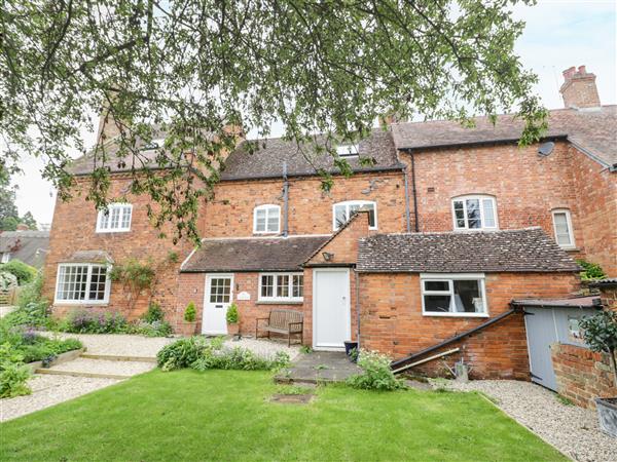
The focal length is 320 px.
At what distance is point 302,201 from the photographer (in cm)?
1539

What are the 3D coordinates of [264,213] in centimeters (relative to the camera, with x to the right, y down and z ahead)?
(-216, -89, 1584)

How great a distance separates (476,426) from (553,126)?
1521cm

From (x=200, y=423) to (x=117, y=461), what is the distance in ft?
4.56

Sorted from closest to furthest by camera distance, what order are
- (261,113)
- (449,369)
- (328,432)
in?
(328,432) < (261,113) < (449,369)

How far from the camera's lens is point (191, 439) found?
4840 millimetres

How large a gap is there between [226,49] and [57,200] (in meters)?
16.4

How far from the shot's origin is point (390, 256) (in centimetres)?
967

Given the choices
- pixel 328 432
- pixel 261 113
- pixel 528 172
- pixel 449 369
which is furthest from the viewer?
pixel 528 172

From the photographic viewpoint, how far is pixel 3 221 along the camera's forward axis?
6319cm

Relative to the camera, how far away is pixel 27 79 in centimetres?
529

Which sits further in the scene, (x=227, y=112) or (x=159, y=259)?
(x=159, y=259)

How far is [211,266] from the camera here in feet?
46.4

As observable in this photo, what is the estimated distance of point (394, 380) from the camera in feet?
23.8

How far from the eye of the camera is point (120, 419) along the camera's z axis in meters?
5.68

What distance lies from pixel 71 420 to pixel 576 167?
58.5 ft

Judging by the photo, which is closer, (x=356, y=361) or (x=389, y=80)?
(x=389, y=80)

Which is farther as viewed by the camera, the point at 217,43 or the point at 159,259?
the point at 159,259

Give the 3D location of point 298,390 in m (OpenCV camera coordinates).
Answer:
(-0.21, 3.49, 7.00)

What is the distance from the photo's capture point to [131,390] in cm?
729

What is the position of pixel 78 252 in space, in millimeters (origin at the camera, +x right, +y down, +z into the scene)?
(-11317, 1038, 15812)

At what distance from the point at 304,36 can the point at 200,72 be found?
1937mm

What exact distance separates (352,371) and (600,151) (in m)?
12.9
